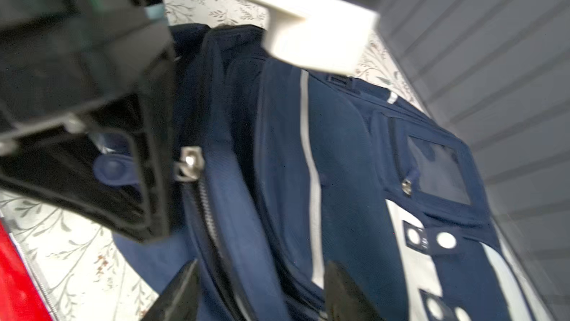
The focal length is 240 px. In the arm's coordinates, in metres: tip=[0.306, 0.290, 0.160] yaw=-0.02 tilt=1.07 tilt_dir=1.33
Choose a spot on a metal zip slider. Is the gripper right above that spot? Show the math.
Metal zip slider: pixel (188, 167)
Going straight down, the gripper lands at: (235, 280)
Offset right in the image ≈ -0.033 m
Offset up in the image ≈ 0.040 m
Image right, in the arm's axes = (cos(yaw), sin(yaw)) = (cos(-0.02), sin(-0.02)) = (1.000, -0.020)
Image up, in the arm's axes = (-sin(yaw), cos(yaw)) = (0.020, 1.000)
Move = offset right × image right + offset up × image up = -0.033 × (1.000, -0.020) + 0.040 × (0.020, 1.000) = (-0.032, 0.041) m
Target = tip + move = (0.306, 0.290) + (-0.032, 0.041) = (0.274, 0.331) m
Length of the move = √((-0.032)² + 0.041²) = 0.052 m
Lined up (within 0.02 m)? 0.052 ≥ 0.02, so no
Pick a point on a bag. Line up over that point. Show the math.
Bag: pixel (374, 167)
Going straight down, the gripper lands at: (235, 280)
Offset right in the image ≈ 0.173 m
Offset up in the image ≈ 0.108 m
Image right, in the arm's axes = (cos(yaw), sin(yaw)) = (cos(-0.02), sin(-0.02)) = (1.000, -0.020)
Image up, in the arm's axes = (-sin(yaw), cos(yaw)) = (0.020, 1.000)
Move = offset right × image right + offset up × image up = 0.173 × (1.000, -0.020) + 0.108 × (0.020, 1.000) = (0.175, 0.105) m
Target = tip + move = (0.306, 0.290) + (0.175, 0.105) = (0.481, 0.395) m
Length of the move = √(0.175² + 0.105²) = 0.204 m
Already lined up (within 0.02 m)? 0.204 ≥ 0.02, so no
